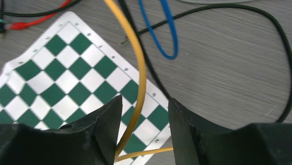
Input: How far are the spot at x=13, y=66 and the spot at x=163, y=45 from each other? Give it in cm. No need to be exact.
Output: 31 cm
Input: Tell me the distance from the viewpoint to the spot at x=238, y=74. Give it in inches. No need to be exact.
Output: 12 in
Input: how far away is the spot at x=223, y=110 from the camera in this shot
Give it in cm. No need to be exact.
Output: 28 cm
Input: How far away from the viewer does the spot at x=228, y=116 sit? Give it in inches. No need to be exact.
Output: 11 in
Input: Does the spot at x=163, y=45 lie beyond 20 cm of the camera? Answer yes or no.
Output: yes
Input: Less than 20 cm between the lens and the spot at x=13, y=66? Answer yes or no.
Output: no
